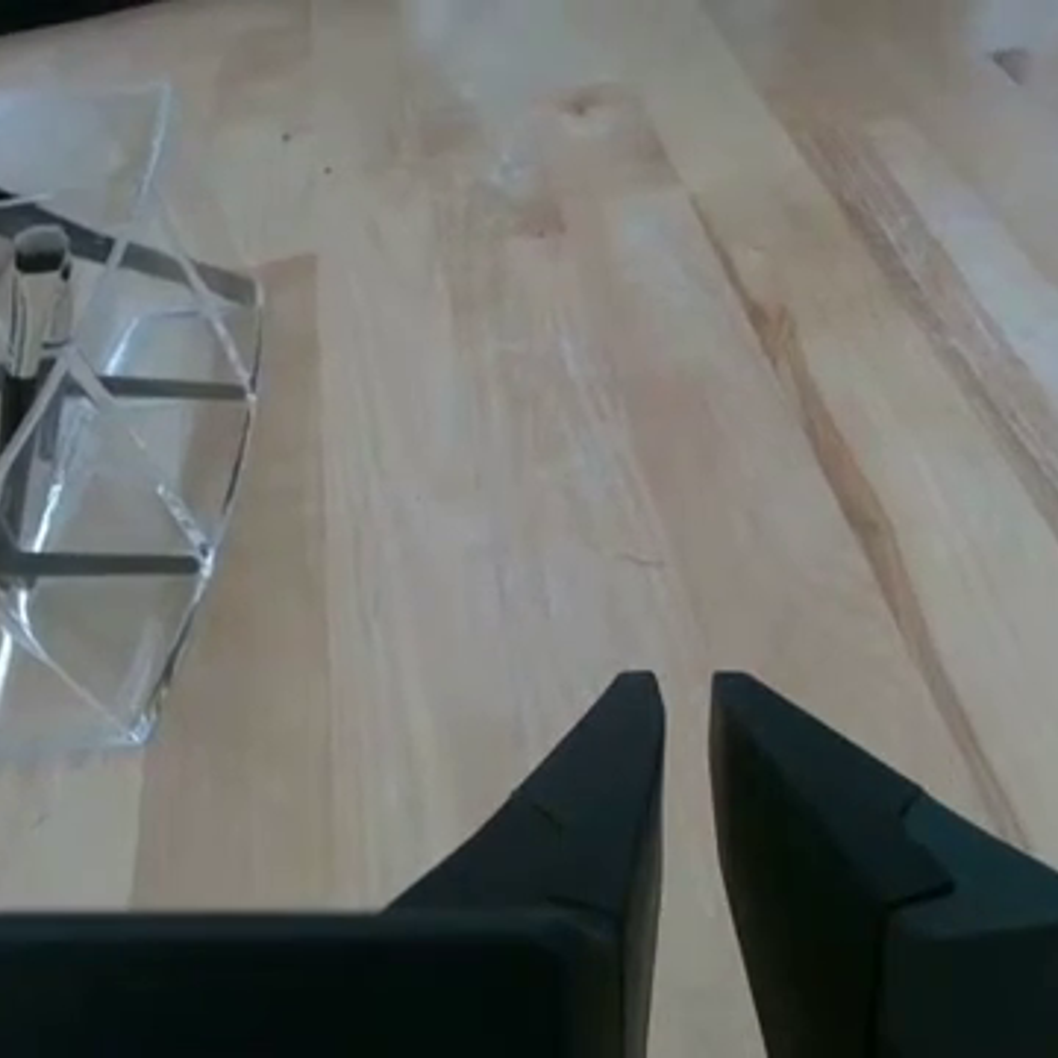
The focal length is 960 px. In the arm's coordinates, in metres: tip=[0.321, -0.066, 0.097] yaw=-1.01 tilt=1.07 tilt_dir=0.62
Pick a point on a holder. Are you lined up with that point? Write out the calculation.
Holder: at (110, 592)
Where the gripper would land, going straight down: (695, 979)
Gap right in the image ≈ -0.158 m
Gap up in the image ≈ 0.108 m
Image right, in the arm's axes = (cos(yaw), sin(yaw)) = (cos(-1.01), sin(-1.01)) = (0.532, -0.847)
Image up, in the arm's axes = (-sin(yaw), cos(yaw)) = (0.847, 0.532)
Move = gap right · image right + gap up · image up = -0.158 · (0.532, -0.847) + 0.108 · (0.847, 0.532) = (0.007, 0.191) m
New position = tip + move = (0.321, -0.066) + (0.007, 0.191) = (0.328, 0.125) m
Length of the move = √(0.007² + 0.191²) = 0.191 m
Lined up (within 0.02 m)? 0.191 ≥ 0.02, so no
